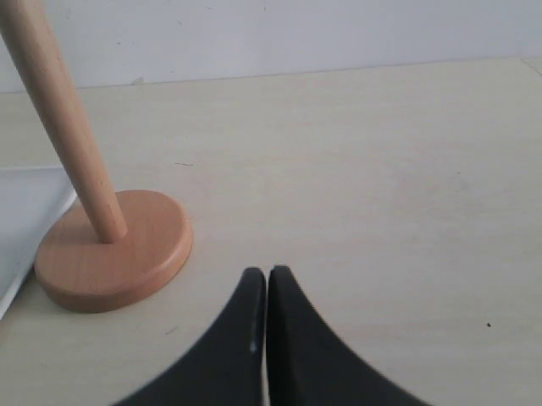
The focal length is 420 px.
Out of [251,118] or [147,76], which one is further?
[147,76]

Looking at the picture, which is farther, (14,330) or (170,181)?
(170,181)

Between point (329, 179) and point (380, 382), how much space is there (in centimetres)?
36.6

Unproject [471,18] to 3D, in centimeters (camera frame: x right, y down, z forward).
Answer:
(28.5, -23.7, 59.5)

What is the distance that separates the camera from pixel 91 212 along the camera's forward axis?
325 millimetres

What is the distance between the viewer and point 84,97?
2.128ft

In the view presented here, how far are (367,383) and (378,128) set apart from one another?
1.512 ft

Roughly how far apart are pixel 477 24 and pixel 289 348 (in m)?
0.654

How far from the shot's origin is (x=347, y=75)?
0.631m

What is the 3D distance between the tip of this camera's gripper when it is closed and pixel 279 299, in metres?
0.025

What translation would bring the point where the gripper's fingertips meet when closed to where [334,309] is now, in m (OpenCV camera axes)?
(0.047, 0.058, 0.182)

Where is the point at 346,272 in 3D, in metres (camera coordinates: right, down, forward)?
(0.060, 0.068, 0.329)

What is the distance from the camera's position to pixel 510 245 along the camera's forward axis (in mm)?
337

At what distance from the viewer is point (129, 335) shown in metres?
0.300

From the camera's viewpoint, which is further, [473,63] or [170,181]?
[473,63]

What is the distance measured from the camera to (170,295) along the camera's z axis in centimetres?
32.5

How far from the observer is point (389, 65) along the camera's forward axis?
643mm

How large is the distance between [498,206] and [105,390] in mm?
344

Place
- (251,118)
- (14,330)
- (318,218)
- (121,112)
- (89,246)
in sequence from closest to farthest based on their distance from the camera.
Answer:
(14,330) → (89,246) → (318,218) → (251,118) → (121,112)

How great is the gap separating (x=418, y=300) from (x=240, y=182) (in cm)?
21.1

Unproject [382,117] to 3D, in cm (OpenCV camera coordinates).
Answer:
(14.0, -8.6, 52.2)

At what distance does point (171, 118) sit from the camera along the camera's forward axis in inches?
22.30

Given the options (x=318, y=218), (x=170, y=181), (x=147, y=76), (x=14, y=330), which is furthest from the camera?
(x=147, y=76)

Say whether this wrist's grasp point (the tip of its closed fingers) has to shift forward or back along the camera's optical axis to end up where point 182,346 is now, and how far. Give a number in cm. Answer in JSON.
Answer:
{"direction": "forward", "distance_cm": 16.9}

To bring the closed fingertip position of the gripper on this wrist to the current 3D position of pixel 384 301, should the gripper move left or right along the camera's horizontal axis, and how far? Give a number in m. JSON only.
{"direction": "right", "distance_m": 0.084}

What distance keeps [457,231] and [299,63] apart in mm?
384

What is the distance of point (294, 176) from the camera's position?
1.432ft
